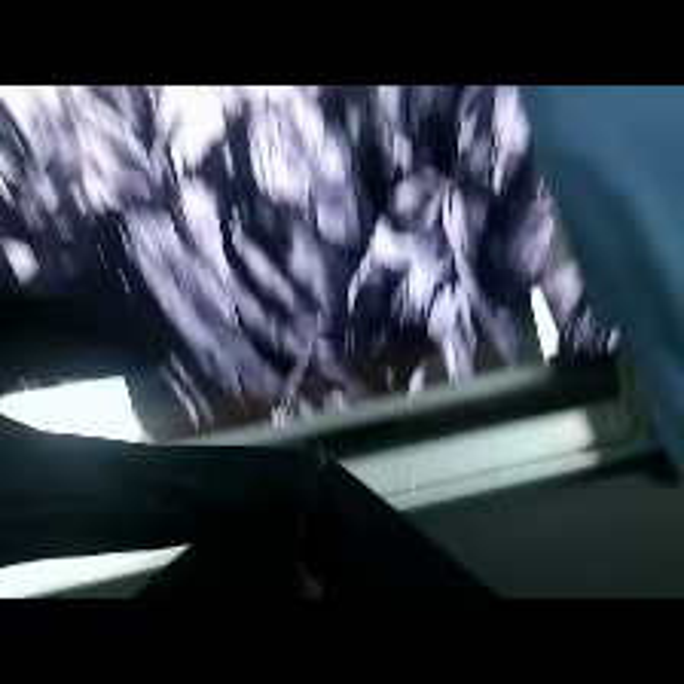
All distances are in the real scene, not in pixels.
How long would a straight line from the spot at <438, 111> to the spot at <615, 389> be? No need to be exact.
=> Roughly 24 cm
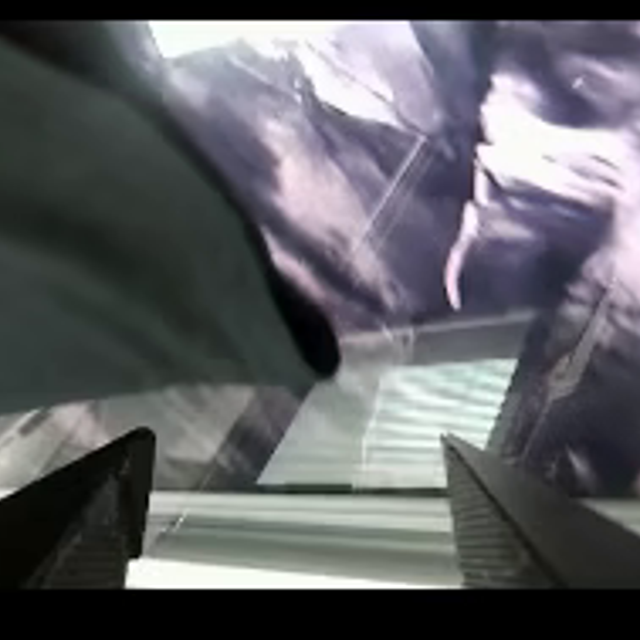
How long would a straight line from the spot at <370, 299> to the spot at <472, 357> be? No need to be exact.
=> Roughly 3 cm
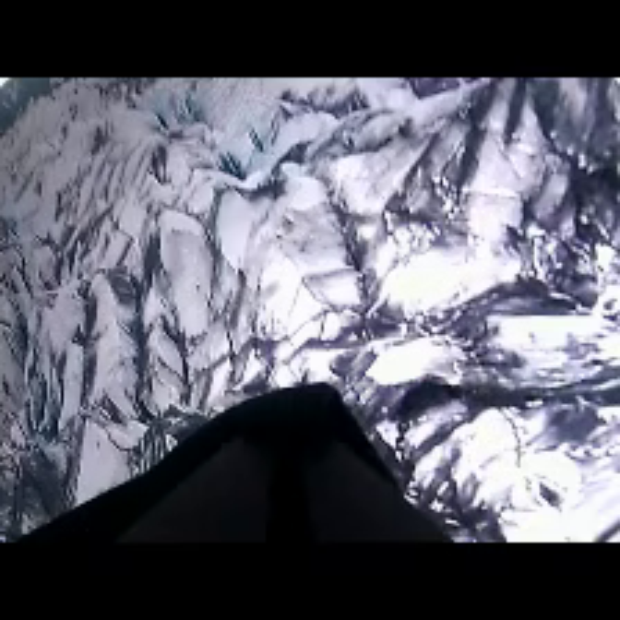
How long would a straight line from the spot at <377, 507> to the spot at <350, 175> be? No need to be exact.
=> Roughly 18 cm
